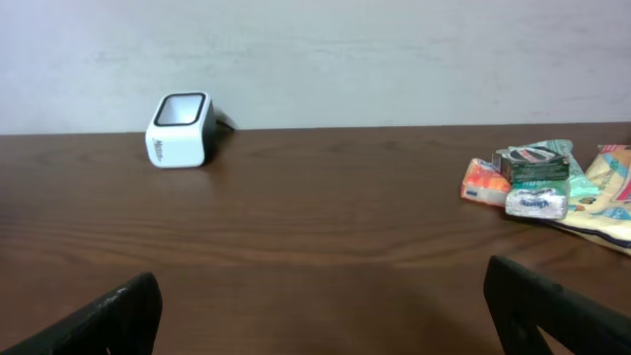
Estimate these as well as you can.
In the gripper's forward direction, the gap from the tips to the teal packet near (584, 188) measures 25.3 cm.
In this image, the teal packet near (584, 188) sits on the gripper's right.
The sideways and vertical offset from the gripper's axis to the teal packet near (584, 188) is 30.8 cm to the right and 9.2 cm down.
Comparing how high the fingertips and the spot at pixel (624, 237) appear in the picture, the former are lower.
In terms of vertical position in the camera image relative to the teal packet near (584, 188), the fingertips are further down.
